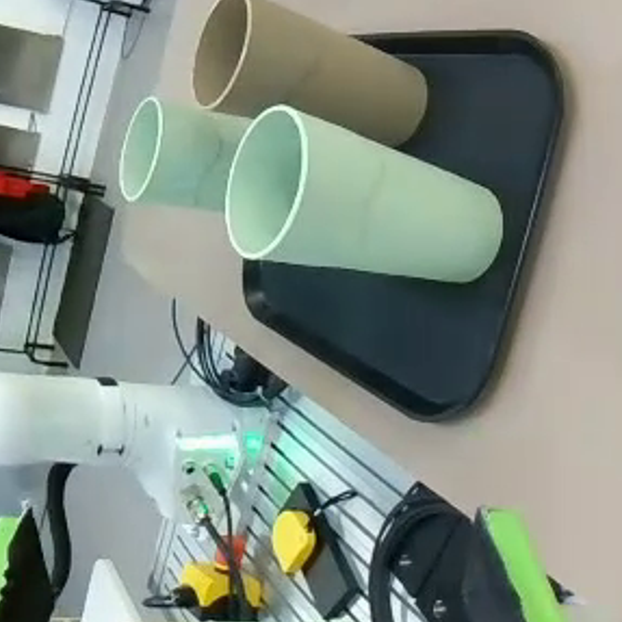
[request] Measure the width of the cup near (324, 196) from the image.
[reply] 72 millimetres
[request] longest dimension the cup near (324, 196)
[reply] 169 millimetres
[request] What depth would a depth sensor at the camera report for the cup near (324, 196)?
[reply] 398 millimetres
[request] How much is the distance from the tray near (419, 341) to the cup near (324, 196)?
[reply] 178 millimetres
